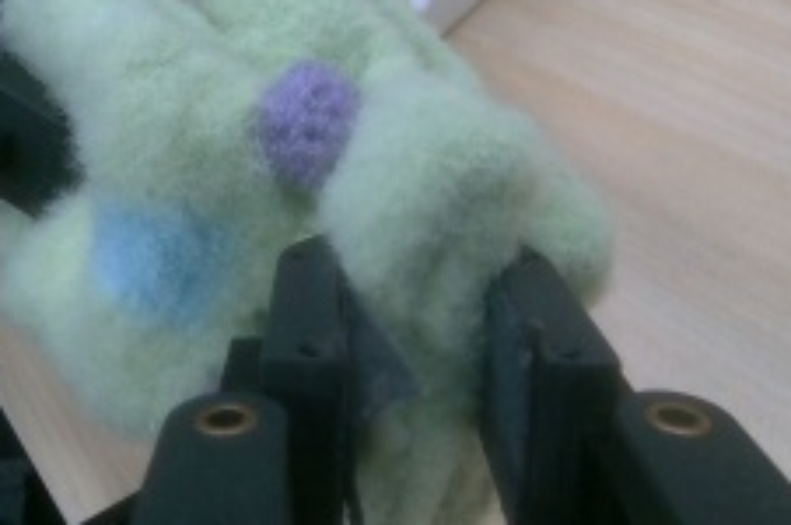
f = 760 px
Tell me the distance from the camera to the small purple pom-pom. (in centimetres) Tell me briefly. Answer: Depth: 9.7 cm.
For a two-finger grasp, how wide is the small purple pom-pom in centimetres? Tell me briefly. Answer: Looks like 1.2 cm.
